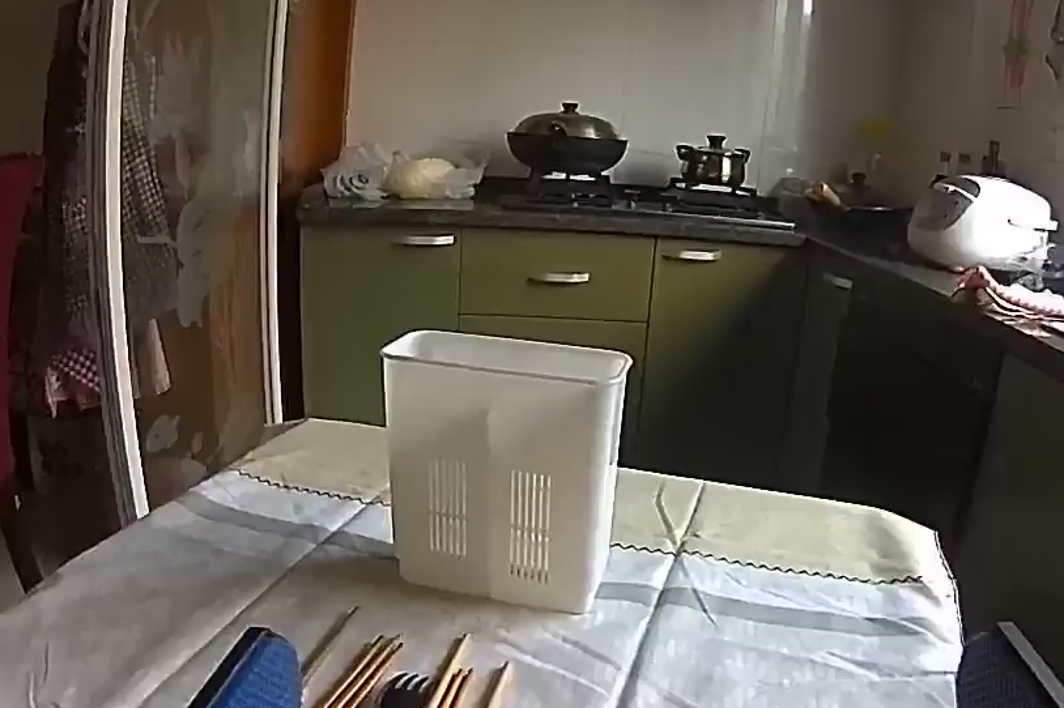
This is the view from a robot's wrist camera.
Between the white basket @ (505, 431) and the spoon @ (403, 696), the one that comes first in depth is the spoon.
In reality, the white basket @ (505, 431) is 139 millimeters wide.
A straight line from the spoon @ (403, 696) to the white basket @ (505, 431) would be 161 millimeters long.
